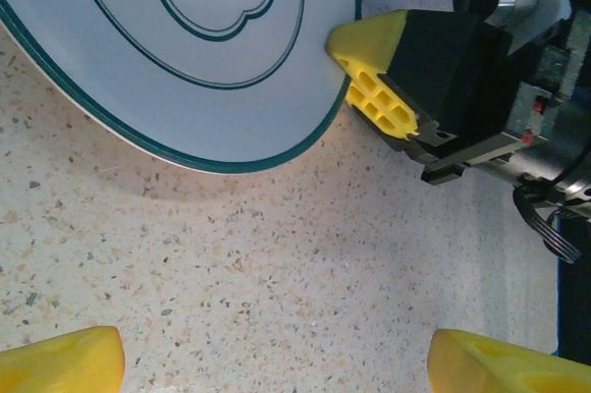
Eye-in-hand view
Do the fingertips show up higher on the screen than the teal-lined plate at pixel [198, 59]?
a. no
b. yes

a.

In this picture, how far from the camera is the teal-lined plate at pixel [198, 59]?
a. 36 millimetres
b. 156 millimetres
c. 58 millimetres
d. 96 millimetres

b.

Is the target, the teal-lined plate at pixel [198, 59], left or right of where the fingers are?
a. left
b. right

a.

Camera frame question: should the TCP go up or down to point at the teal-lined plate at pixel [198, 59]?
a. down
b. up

b.

